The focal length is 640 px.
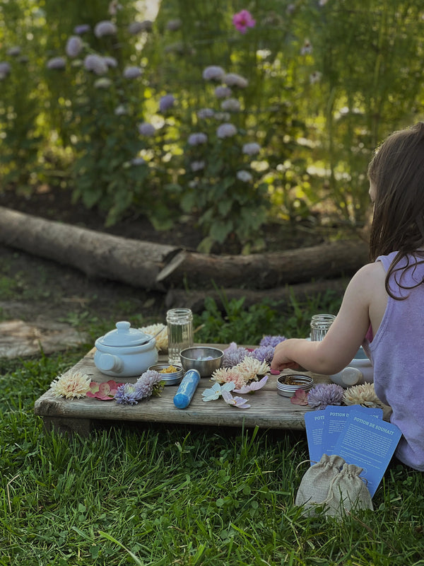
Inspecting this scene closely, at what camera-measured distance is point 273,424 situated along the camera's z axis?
2012 mm

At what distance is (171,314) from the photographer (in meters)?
2.46

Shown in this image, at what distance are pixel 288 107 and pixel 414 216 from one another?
2.87 m

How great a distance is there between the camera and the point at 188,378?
2.17 meters

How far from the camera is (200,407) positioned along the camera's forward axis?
81.5 inches

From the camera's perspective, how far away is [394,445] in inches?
72.9

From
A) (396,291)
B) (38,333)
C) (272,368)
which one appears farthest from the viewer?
(38,333)

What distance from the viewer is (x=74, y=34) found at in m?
5.16

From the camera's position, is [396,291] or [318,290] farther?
[318,290]

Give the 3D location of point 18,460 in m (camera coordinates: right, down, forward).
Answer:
(-0.64, 0.59, 2.13)

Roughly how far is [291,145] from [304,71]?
486 millimetres

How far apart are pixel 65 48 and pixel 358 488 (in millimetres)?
4569

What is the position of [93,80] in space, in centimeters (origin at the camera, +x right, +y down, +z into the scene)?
(-90, -155, 492)

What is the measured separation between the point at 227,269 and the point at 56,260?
1.44 meters

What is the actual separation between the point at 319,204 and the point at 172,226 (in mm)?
1197

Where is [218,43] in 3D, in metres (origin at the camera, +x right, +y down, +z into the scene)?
(0.04, -1.62, 4.36)

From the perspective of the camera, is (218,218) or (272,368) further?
(218,218)

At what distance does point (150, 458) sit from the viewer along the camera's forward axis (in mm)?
2062

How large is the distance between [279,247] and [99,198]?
156cm

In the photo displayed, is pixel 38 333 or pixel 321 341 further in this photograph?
pixel 38 333

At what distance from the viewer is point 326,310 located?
3461 mm

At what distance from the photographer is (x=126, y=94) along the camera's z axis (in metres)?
4.75

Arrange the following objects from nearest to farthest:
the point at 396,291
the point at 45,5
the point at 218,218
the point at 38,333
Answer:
1. the point at 396,291
2. the point at 38,333
3. the point at 218,218
4. the point at 45,5
